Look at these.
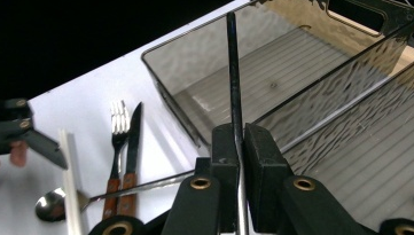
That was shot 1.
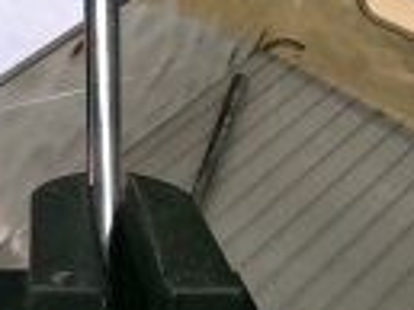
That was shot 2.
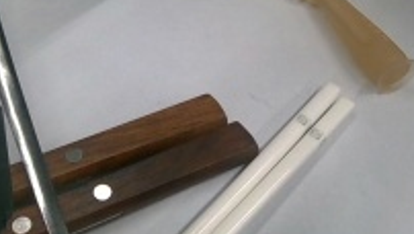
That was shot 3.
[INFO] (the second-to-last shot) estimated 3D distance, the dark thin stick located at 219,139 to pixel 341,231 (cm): 6.0
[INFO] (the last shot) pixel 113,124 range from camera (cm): 17.4
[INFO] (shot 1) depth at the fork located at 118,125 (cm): 32.0
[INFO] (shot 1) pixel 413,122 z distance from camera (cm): 25.4
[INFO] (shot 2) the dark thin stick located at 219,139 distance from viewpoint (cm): 29.3
